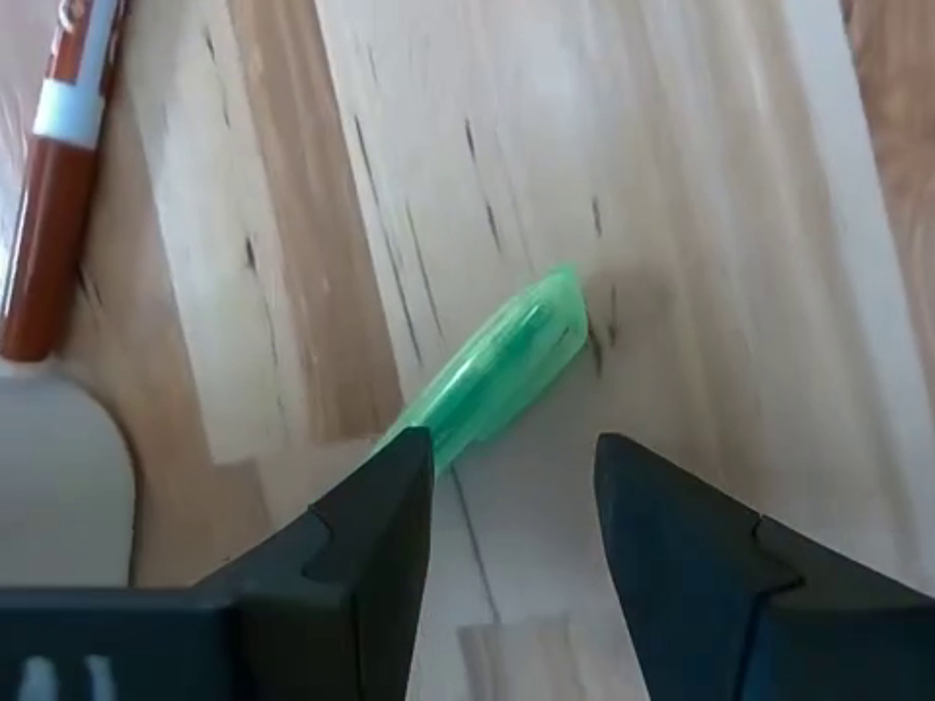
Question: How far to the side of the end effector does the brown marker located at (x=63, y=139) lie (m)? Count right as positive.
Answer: -0.090

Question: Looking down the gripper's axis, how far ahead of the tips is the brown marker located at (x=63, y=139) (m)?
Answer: 0.033

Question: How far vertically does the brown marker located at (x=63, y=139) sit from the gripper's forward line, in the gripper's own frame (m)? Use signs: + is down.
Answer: -0.054

